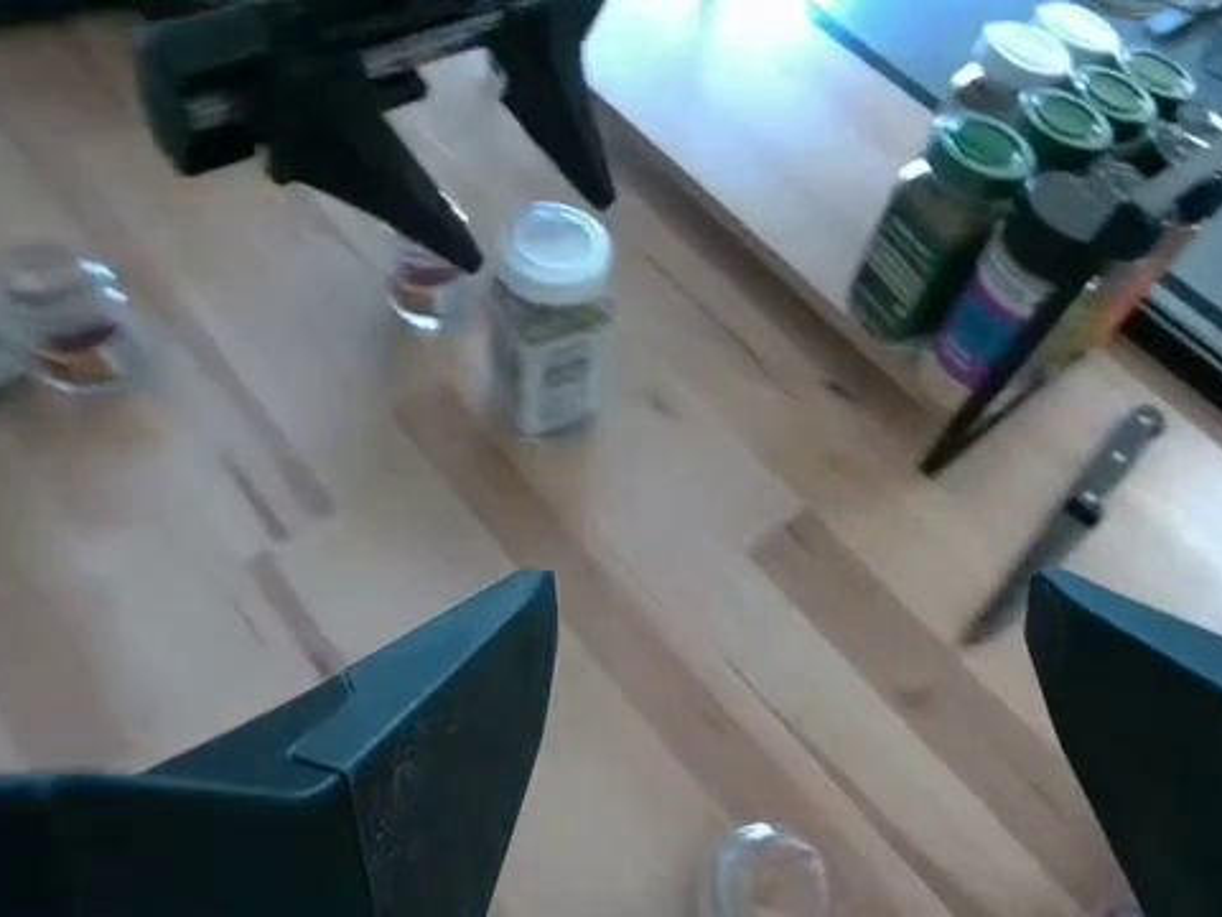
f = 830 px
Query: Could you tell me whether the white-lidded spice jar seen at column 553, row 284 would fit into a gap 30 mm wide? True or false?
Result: False
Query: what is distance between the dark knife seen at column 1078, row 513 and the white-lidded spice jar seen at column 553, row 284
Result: 295 mm
